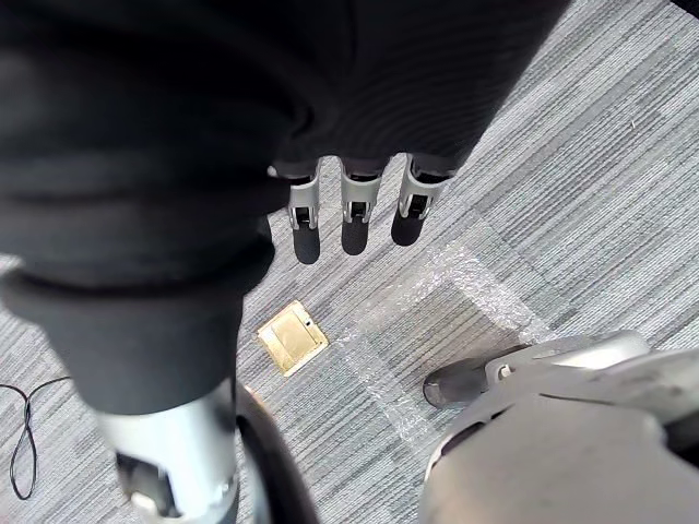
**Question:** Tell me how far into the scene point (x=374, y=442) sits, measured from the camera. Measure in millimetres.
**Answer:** Looks like 562mm.

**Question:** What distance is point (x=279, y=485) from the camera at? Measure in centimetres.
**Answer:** About 6.3cm from the camera.

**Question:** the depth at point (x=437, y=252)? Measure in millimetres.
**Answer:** 582mm, roughly.

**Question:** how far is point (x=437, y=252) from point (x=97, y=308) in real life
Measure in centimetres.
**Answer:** About 57.4cm apart.

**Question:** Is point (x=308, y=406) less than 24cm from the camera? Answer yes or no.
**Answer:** No.

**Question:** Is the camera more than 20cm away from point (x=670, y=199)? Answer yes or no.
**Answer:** Yes.

